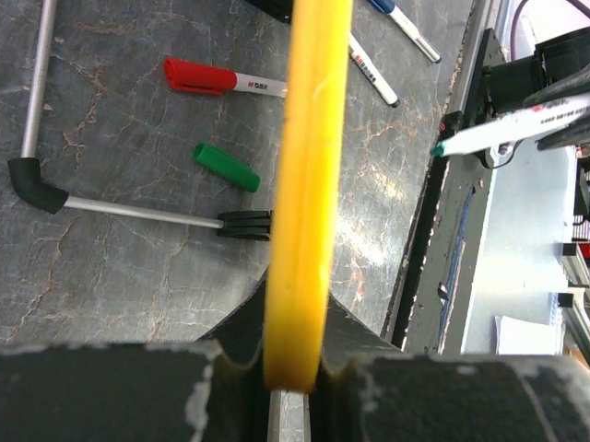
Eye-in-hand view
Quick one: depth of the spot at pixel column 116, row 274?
Approx. 188 millimeters.

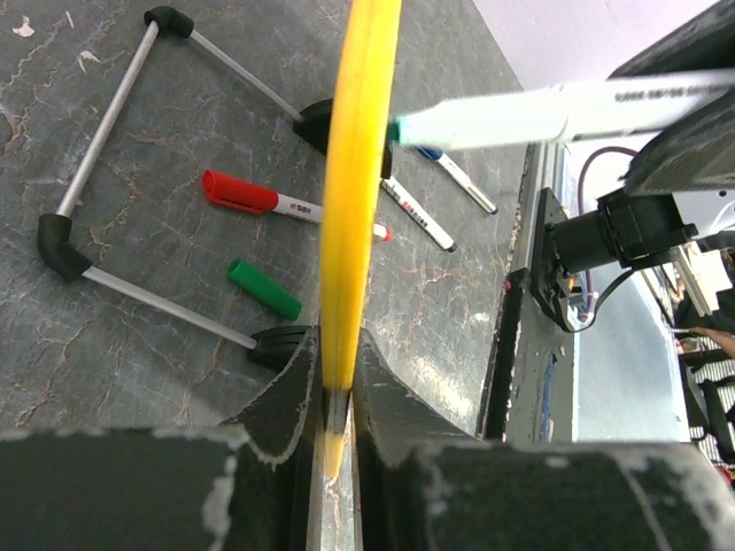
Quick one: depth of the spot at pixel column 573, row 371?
Approx. 548 millimeters.

